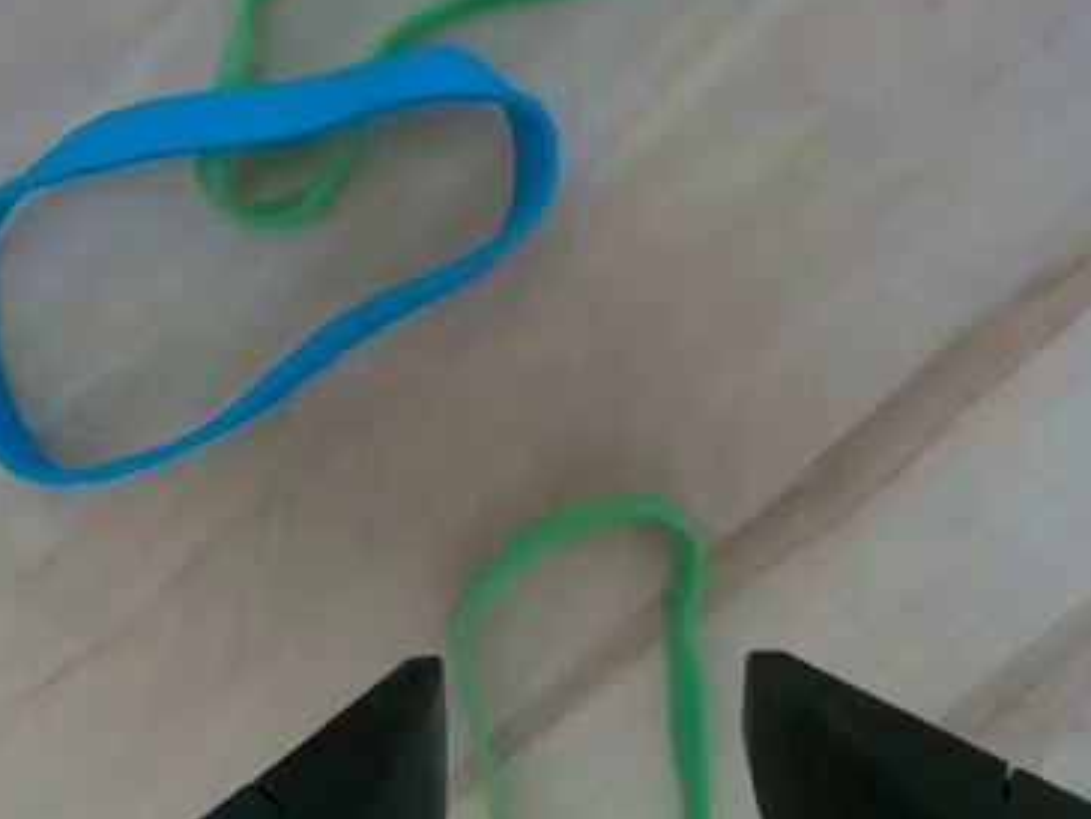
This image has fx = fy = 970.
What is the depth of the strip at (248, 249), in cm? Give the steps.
Actual size ≈ 3.3 cm
Edges: (166, 97), (316, 376)
Size in pixels = √((316 − 166)² + (376 − 97)²) = 317 px
Depth = focal length × actual size / size in pixels = 970 × 3.3 / 317 = 10.1 cm
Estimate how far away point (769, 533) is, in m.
0.131
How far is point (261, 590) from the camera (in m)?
0.123
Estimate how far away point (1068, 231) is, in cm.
12.3
